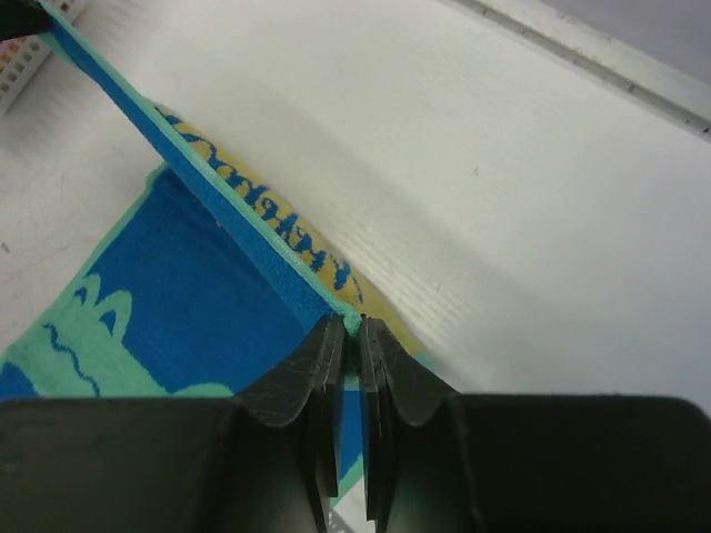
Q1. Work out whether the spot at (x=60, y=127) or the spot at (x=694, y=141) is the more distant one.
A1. the spot at (x=60, y=127)

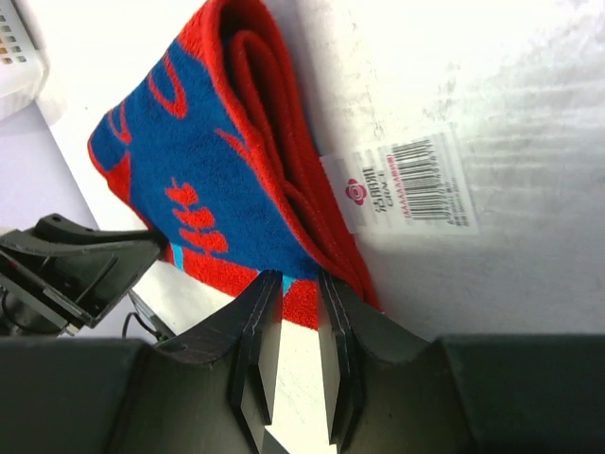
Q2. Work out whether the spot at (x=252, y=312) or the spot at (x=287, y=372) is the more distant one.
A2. the spot at (x=287, y=372)

